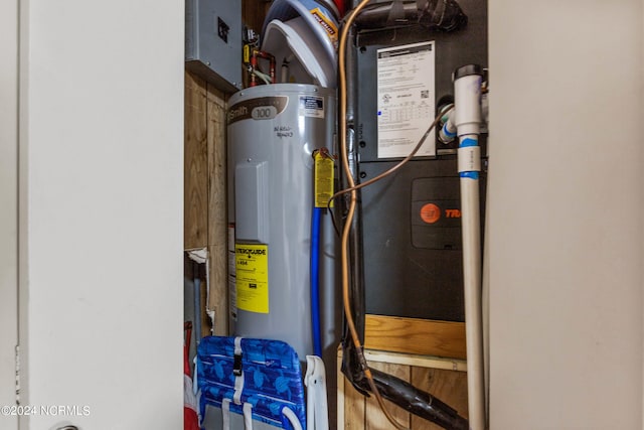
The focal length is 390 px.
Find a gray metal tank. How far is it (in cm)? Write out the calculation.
Location: (278, 212)
Edge pixels: (278, 84), (280, 339)
Apparent span = sqrt((280 - 278)^2 + (339 - 84)^2) = 255 px
Real span ≈ 93.7 cm
Distance from the camera = focal length * real span / apparent span = 390 * 93.7 / 255 = 143.3 cm
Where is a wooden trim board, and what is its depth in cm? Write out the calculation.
Location: (415, 336)
Edge pixels: (364, 330), (464, 341)
Apparent span = sqrt((464 - 364)^2 + (341 - 330)^2) = 101 px
Real span ≈ 31.0 cm
Distance from the camera = focal length * real span / apparent span = 390 * 31.0 / 101 = 119.7 cm
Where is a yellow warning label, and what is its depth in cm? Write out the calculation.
Location: (252, 277)
Edge pixels: (250, 245), (255, 311)
Apparent span = sqrt((255 - 250)^2 + (311 - 245)^2) = 66 px
Real span ≈ 24.8 cm
Distance from the camera = focal length * real span / apparent span = 390 * 24.8 / 66 = 146.5 cm
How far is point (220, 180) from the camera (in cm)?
177.0
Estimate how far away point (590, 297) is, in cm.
62.8
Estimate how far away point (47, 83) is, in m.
0.69
